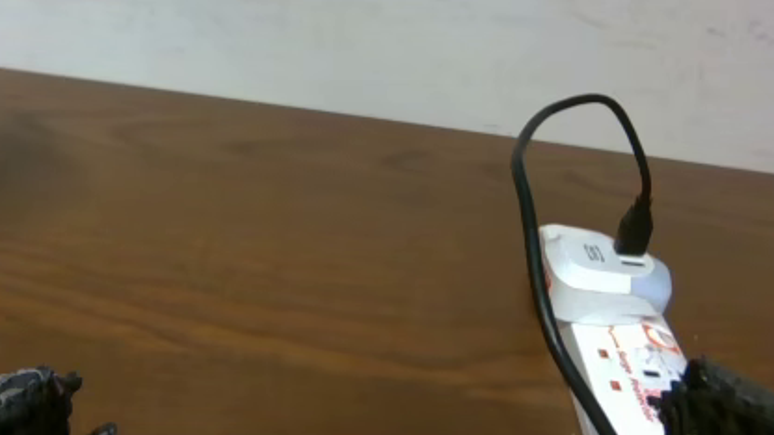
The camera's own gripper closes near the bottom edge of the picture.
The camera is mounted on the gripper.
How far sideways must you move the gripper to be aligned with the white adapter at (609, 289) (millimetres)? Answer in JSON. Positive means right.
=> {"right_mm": 138}
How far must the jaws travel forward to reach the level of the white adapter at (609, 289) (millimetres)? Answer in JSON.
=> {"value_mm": 212}
